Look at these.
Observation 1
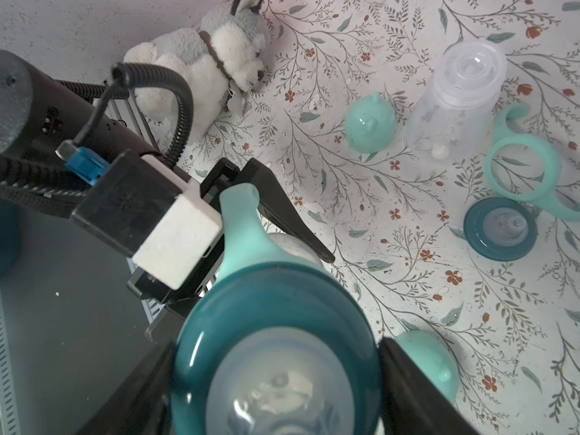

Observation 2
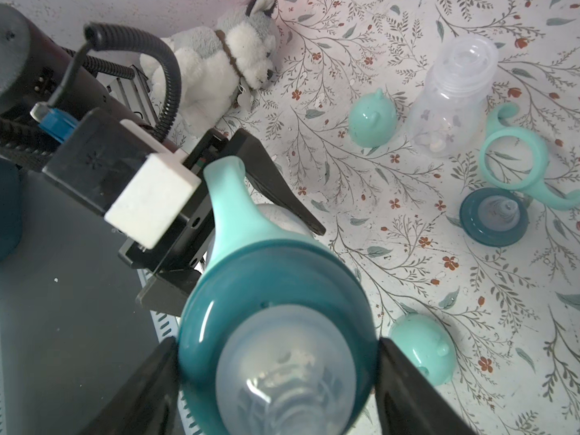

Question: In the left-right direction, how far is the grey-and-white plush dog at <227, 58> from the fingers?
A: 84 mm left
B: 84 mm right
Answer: A

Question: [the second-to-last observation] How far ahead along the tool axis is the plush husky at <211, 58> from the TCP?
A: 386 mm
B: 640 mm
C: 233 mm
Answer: A

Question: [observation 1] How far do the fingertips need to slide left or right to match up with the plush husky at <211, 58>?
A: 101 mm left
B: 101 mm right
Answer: A

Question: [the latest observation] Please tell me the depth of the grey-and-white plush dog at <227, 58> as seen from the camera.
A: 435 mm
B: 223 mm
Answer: A

